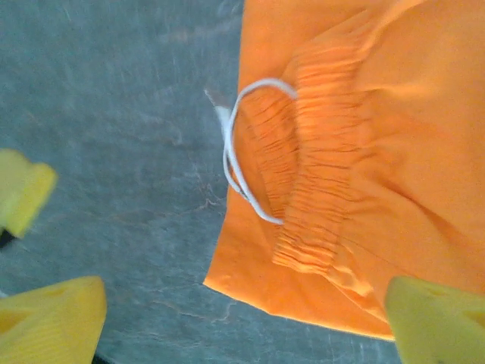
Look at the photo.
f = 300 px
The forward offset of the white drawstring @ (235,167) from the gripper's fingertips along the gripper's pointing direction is 16 cm.
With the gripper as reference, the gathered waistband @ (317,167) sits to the right.
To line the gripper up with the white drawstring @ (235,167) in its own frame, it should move 1 cm to the left and 3 cm down.
